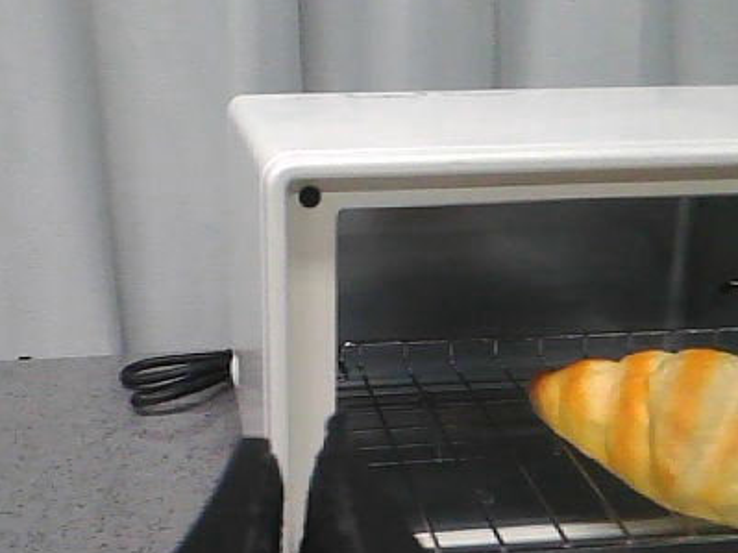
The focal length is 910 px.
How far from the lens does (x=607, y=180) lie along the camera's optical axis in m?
0.34

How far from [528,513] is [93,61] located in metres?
0.42

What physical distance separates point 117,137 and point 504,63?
297 mm

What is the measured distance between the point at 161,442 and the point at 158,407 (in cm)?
4.4

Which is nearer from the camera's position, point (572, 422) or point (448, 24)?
point (572, 422)

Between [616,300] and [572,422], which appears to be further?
[616,300]

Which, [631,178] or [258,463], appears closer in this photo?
[258,463]

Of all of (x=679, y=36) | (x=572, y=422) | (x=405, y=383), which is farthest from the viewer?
(x=679, y=36)

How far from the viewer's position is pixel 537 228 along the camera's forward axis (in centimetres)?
56.1

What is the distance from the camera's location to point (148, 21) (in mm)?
621

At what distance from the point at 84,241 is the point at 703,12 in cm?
49.6

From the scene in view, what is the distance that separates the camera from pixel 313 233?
12.69 inches

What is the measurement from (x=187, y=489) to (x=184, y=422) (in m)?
0.08

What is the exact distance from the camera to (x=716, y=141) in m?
0.35

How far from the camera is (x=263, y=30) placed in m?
0.61

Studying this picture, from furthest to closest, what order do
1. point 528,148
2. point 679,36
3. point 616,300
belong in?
point 679,36 → point 616,300 → point 528,148

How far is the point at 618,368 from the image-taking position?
0.37m

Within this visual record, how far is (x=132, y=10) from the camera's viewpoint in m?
0.62

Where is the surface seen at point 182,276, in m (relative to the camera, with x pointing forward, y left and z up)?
(0.673, 0.140, 0.000)

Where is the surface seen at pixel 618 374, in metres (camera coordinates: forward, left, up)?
(0.367, -0.097, -0.038)

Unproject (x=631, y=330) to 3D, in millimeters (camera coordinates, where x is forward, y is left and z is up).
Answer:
(596, -165, -33)

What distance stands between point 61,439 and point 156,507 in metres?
0.10

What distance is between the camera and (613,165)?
1.084 feet
